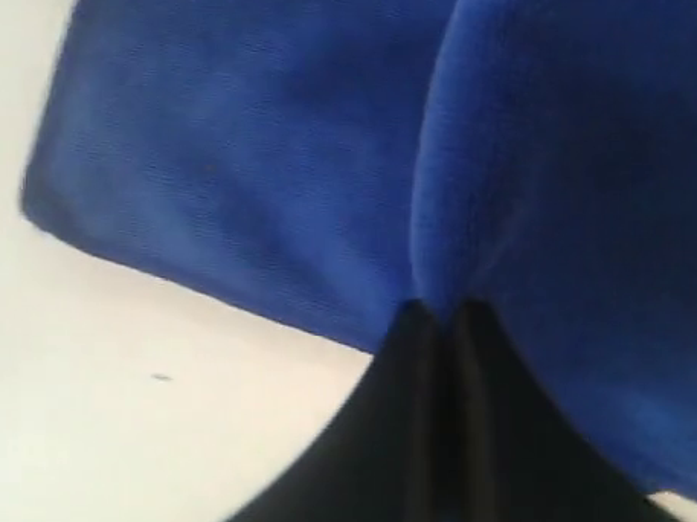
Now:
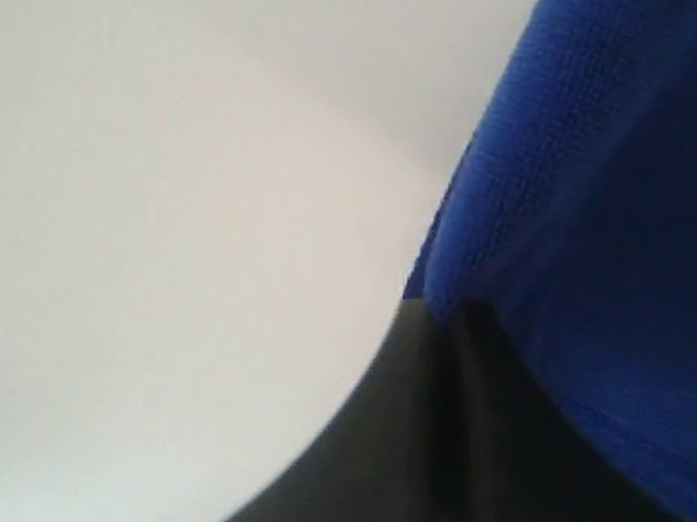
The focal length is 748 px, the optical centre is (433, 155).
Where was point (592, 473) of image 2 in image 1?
on the gripper
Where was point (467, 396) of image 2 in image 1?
on the gripper
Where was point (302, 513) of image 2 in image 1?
on the gripper
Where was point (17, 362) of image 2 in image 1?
out of view
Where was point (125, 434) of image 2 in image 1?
out of view
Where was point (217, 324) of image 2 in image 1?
out of view
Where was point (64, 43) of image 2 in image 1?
out of view
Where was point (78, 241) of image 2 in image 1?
out of view
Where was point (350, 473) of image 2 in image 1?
on the gripper
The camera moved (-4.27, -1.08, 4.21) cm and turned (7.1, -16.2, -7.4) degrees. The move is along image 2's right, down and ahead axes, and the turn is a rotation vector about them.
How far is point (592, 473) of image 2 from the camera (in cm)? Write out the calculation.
Same point in image 1: it moves with the camera, so can't triangulate
Depth ≈ 7.2 cm
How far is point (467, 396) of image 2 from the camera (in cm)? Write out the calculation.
Same point in image 1: it moves with the camera, so can't triangulate
Depth ≈ 8.8 cm
